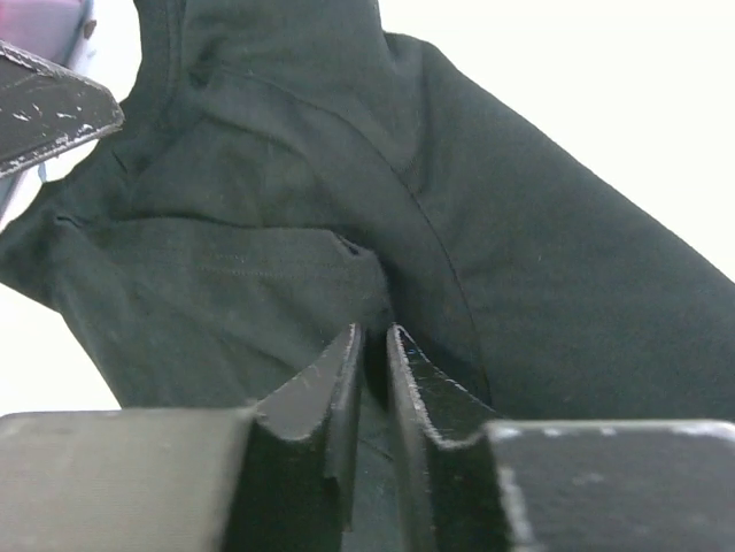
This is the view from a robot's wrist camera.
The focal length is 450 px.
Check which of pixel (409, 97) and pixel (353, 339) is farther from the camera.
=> Pixel (409, 97)
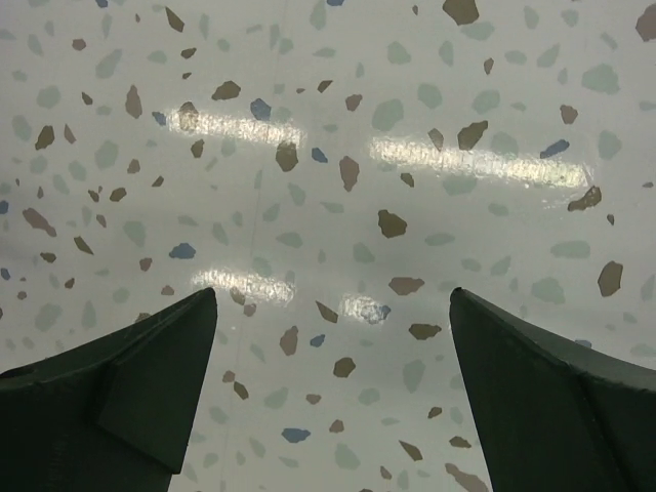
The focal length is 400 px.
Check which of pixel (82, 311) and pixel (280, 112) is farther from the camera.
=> Pixel (82, 311)
